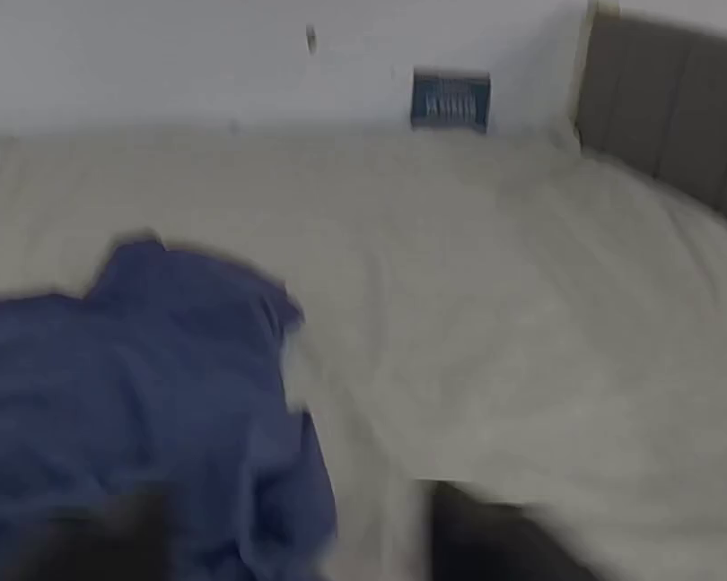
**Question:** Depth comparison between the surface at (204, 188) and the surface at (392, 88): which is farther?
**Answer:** the surface at (392, 88)

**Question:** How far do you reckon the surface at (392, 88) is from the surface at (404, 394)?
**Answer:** 832 mm

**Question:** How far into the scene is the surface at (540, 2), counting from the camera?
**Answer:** 964 mm

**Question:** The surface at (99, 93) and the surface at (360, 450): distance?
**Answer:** 971 mm

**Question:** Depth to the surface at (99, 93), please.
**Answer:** 928 mm

